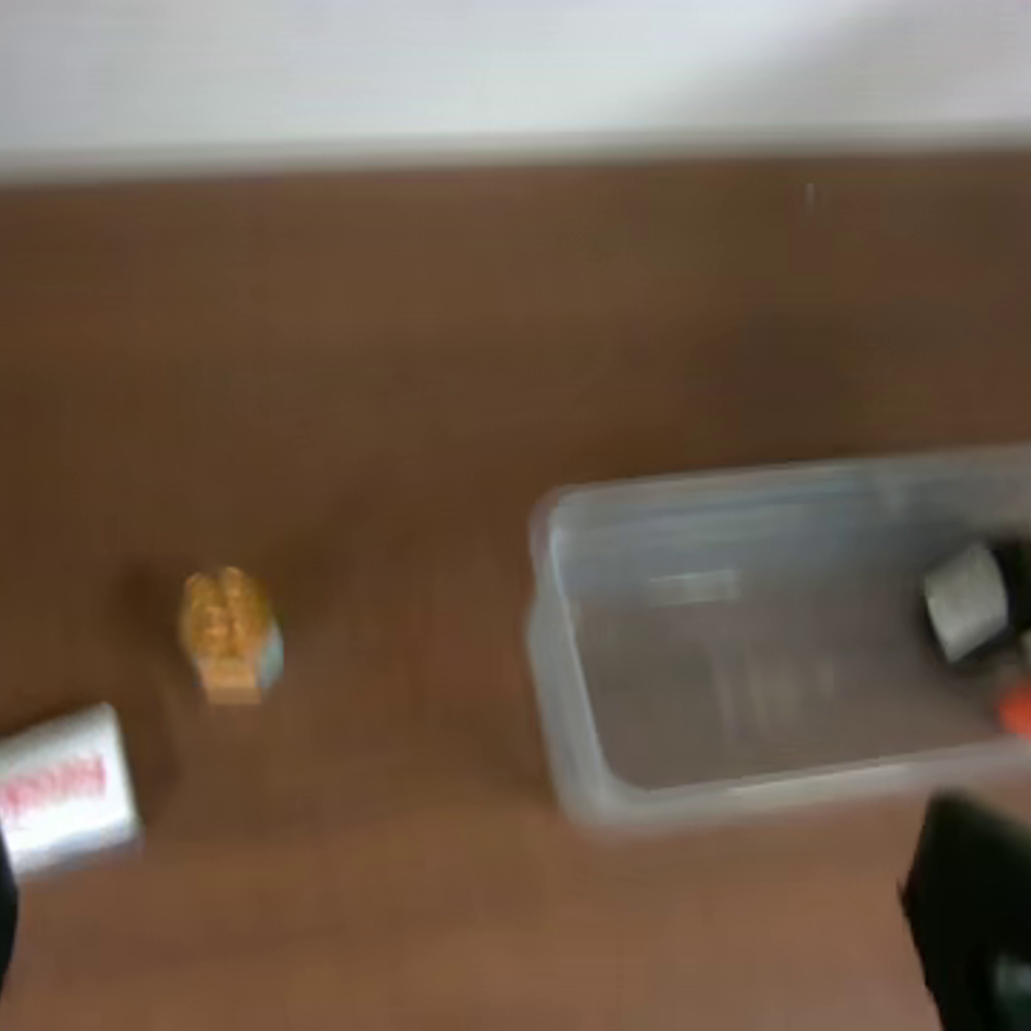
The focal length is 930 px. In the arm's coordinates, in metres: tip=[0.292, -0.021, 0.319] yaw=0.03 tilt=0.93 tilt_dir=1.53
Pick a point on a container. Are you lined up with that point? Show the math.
Container: pixel (748, 691)
Spot straight below the gripper: (383, 955)
Offset right in the picture ≈ 0.173 m
Offset up in the picture ≈ 0.121 m
Picture right, in the arm's axes = (cos(yaw), sin(yaw)) = (cos(0.03), sin(0.03)) = (1.000, 0.030)
Picture up, in the arm's axes = (-sin(yaw), cos(yaw)) = (-0.030, 1.000)
Move = offset right × picture right + offset up × picture up = 0.173 × (1.000, 0.030) + 0.121 × (-0.030, 1.000) = (0.169, 0.126) m
New position = tip + move = (0.292, -0.021) + (0.169, 0.126) = (0.461, 0.105) m
Length of the move = √(0.169² + 0.126²) = 0.211 m
Lined up (within 0.02 m)? 0.211 ≥ 0.02, so no
